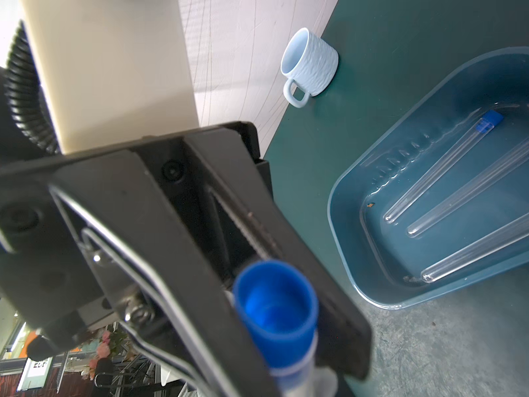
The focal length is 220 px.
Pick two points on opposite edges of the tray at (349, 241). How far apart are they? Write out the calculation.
Physical span ≈ 17.0 cm
Edges: (435, 86), (506, 270)
Span in the image = √((506 − 435)² + (270 − 86)²) = 197 px
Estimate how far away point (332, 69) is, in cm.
46.0
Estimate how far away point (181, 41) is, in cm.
9.1
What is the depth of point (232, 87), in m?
0.550
